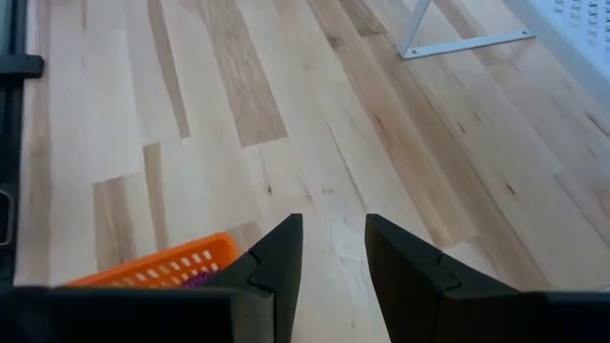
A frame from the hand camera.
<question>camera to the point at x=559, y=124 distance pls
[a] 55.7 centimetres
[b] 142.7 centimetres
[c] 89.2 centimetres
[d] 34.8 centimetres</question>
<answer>d</answer>
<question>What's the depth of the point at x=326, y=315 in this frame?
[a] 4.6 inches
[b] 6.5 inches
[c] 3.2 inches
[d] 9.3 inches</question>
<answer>d</answer>
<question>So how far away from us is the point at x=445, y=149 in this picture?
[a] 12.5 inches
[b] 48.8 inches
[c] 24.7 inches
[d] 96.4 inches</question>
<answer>a</answer>
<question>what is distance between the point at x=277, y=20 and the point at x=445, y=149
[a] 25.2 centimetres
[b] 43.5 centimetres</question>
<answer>a</answer>
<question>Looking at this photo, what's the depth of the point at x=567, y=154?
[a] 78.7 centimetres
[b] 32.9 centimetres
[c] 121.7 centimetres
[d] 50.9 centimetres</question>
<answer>b</answer>
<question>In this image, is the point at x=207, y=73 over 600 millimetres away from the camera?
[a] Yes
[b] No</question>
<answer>b</answer>
